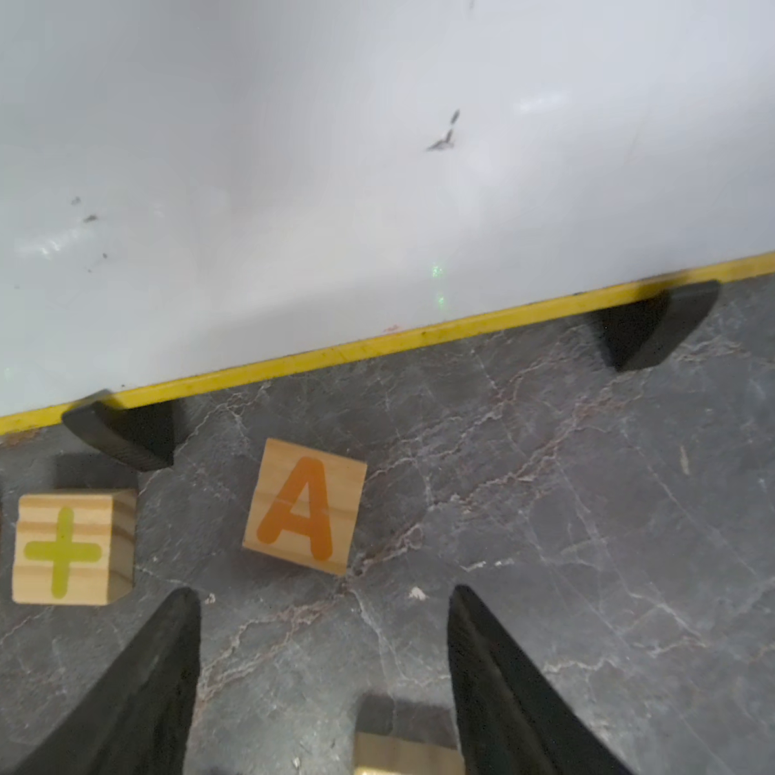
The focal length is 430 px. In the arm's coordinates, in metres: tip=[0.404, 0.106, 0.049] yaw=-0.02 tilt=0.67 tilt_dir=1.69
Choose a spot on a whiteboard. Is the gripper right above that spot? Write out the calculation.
Whiteboard: pixel (78, 197)
Spot straight below the gripper: (340, 579)
Offset right in the picture ≈ -0.050 m
Offset up in the picture ≈ 0.082 m
Picture right, in the arm's axes = (cos(yaw), sin(yaw)) = (cos(-0.02), sin(-0.02)) = (1.000, -0.020)
Picture up, in the arm's axes = (-sin(yaw), cos(yaw)) = (0.020, 1.000)
Move = offset right × picture right + offset up × picture up = -0.050 × (1.000, -0.020) + 0.082 × (0.020, 1.000) = (-0.048, 0.083) m
Goal = tip + move = (0.404, 0.106) + (-0.048, 0.083) = (0.356, 0.189) m
Length of the move = √((-0.048)² + 0.083²) = 0.096 m
Lined up (within 0.02 m)? 0.096 ≥ 0.02, so no
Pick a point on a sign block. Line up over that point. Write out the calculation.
Sign block: pixel (73, 528)
Spot straight below the gripper: (340, 579)
Offset right in the picture ≈ -0.078 m
Offset up in the picture ≈ 0.013 m
Picture right, in the arm's axes = (cos(yaw), sin(yaw)) = (cos(-0.02), sin(-0.02)) = (1.000, -0.020)
Picture up, in the arm's axes = (-sin(yaw), cos(yaw)) = (0.020, 1.000)
Move = offset right × picture right + offset up × picture up = -0.078 × (1.000, -0.020) + 0.013 × (0.020, 1.000) = (-0.078, 0.015) m
Goal = tip + move = (0.404, 0.106) + (-0.078, 0.015) = (0.326, 0.121) m
Length of the move = √((-0.078)² + 0.015²) = 0.079 m
Lined up before the move (within 0.02 m)? 0.079 ≥ 0.02, so no
